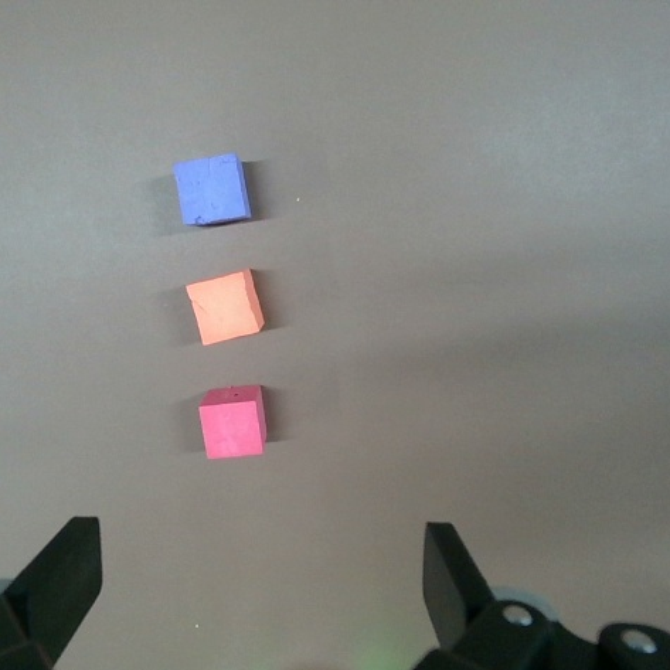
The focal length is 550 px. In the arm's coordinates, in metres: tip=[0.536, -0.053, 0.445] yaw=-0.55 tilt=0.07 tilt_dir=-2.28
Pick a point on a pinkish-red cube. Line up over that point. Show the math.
Pinkish-red cube: pixel (231, 411)
Going straight down, the gripper lands at: (293, 336)
Error right in the picture ≈ -0.065 m
Error up in the picture ≈ -0.069 m
Picture right, in the arm's axes = (cos(yaw), sin(yaw)) = (cos(-0.55), sin(-0.55)) = (0.853, -0.523)
Picture up, in the arm's axes = (-sin(yaw), cos(yaw)) = (0.523, 0.853)
Move = error right · picture right + error up · picture up = -0.065 · (0.853, -0.523) + (-0.069) · (0.523, 0.853) = (-0.092, -0.025) m
Goal = tip + move = (0.536, -0.053) + (-0.092, -0.025) = (0.444, -0.078) m
Length of the move = √((-0.092)² + (-0.025)²) = 0.095 m
Lined up to begin with (within 0.02 m)? 0.095 ≥ 0.02, so no
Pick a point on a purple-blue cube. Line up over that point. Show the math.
Purple-blue cube: pixel (210, 183)
Going straight down, the gripper lands at: (293, 336)
Error right in the picture ≈ -0.076 m
Error up in the picture ≈ 0.159 m
Picture right, in the arm's axes = (cos(yaw), sin(yaw)) = (cos(-0.55), sin(-0.55)) = (0.853, -0.523)
Picture up, in the arm's axes = (-sin(yaw), cos(yaw)) = (0.523, 0.853)
Move = error right · picture right + error up · picture up = -0.076 · (0.853, -0.523) + 0.159 · (0.523, 0.853) = (0.018, 0.175) m
Goal = tip + move = (0.536, -0.053) + (0.018, 0.175) = (0.554, 0.122) m
Length of the move = √(0.018² + 0.175²) = 0.176 m
Lined up to begin with (within 0.02 m)? 0.176 ≥ 0.02, so no
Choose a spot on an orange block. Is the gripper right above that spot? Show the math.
Orange block: pixel (225, 301)
Going straight down, the gripper lands at: (293, 336)
Error right in the picture ≈ -0.065 m
Error up in the picture ≈ 0.046 m
Picture right, in the arm's axes = (cos(yaw), sin(yaw)) = (cos(-0.55), sin(-0.55)) = (0.853, -0.523)
Picture up, in the arm's axes = (-sin(yaw), cos(yaw)) = (0.523, 0.853)
Move = error right · picture right + error up · picture up = -0.065 · (0.853, -0.523) + 0.046 · (0.523, 0.853) = (-0.031, 0.073) m
Goal = tip + move = (0.536, -0.053) + (-0.031, 0.073) = (0.505, 0.020) m
Length of the move = √((-0.031)² + 0.073²) = 0.079 m
Lined up (within 0.02 m)? 0.079 ≥ 0.02, so no
